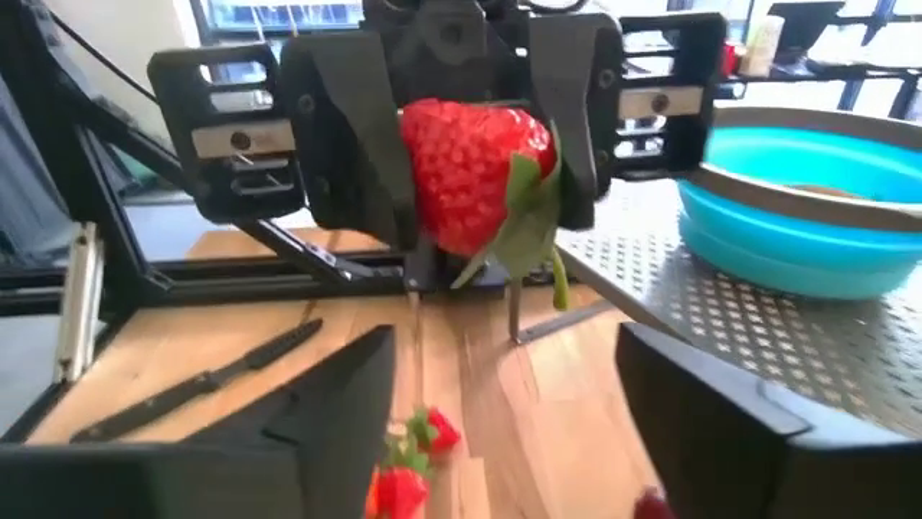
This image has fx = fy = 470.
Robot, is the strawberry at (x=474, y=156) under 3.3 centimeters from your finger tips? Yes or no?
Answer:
no
